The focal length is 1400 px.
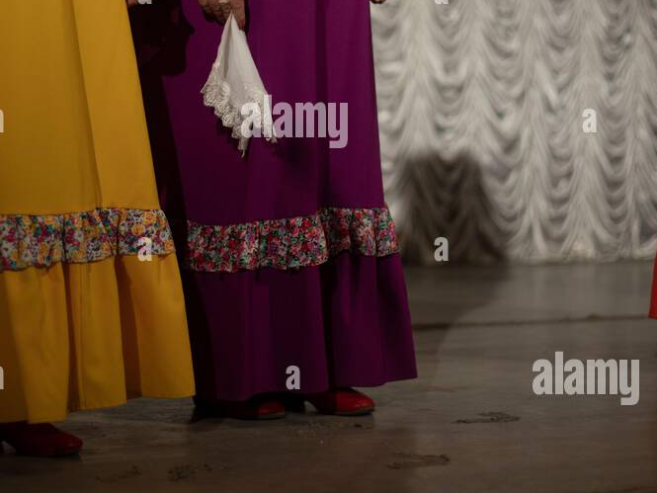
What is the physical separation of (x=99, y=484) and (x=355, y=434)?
63 centimetres

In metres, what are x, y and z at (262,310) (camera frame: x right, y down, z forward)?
(-0.14, 0.13, 2.94)

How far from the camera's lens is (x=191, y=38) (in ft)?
9.62

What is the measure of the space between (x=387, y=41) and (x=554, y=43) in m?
0.83

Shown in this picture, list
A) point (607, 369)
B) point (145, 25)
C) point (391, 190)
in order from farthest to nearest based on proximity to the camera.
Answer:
point (391, 190), point (607, 369), point (145, 25)

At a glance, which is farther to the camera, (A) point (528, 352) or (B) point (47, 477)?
(A) point (528, 352)

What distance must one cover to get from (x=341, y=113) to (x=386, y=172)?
3.49 meters

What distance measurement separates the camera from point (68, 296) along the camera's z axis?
2.54m

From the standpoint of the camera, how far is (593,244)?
6754 millimetres

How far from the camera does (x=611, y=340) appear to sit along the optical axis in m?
4.13

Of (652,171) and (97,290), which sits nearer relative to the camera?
(97,290)

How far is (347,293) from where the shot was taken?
304 centimetres

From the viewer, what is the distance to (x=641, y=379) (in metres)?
3.45

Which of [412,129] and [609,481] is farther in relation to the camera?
[412,129]

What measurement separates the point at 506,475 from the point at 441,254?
3797 mm

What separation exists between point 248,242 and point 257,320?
17 centimetres

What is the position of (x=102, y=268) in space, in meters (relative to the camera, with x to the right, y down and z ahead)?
(-0.41, 0.04, 2.55)

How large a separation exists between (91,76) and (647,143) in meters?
4.68

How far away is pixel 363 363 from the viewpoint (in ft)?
9.94

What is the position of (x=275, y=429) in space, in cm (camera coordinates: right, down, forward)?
(-11, 38, 292)

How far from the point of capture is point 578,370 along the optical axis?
141 inches

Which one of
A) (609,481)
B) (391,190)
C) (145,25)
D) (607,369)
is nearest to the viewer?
(609,481)

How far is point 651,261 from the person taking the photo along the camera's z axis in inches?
263
